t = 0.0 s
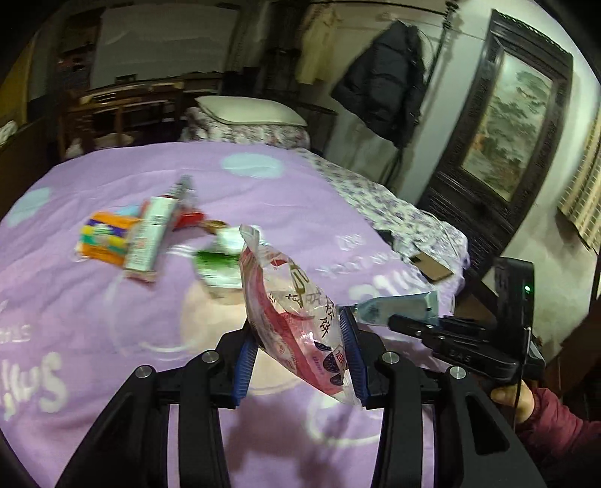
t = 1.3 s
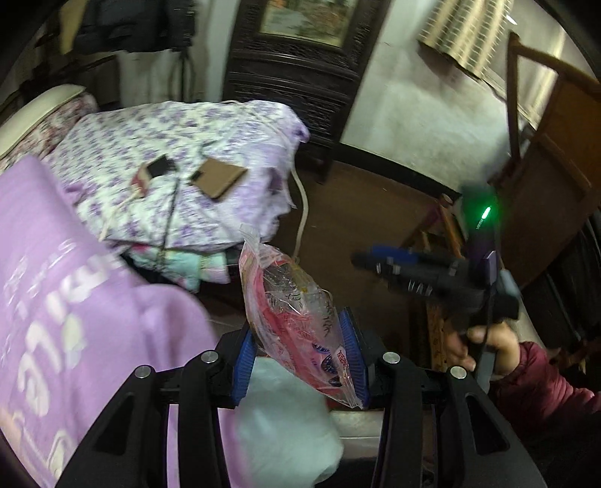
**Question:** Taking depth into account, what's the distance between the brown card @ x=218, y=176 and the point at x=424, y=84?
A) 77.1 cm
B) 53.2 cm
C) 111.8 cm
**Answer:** C)

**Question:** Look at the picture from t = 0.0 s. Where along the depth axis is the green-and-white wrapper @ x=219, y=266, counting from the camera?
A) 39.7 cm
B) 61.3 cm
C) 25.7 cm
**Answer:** C)

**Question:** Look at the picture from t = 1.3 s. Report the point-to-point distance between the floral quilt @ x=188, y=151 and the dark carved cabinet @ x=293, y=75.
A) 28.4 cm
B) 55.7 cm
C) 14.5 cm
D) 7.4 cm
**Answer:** B)

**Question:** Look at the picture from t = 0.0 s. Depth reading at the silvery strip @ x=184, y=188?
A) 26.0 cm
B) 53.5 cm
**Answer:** A)

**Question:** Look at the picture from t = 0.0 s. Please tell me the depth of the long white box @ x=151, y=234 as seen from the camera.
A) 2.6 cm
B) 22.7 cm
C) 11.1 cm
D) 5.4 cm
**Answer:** B)

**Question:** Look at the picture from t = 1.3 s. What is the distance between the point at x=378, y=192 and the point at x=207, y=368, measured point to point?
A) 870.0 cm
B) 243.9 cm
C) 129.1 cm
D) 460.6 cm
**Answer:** C)

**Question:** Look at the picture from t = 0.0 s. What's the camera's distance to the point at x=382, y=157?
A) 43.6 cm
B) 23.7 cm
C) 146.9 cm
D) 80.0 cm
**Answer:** C)

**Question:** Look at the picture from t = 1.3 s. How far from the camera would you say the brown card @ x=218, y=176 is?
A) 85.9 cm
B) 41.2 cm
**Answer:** B)

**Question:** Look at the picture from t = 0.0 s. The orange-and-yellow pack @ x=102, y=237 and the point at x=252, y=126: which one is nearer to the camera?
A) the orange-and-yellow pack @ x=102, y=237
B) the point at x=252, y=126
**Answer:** A)

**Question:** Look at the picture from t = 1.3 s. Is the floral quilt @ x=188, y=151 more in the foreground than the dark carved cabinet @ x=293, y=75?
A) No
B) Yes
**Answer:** B)

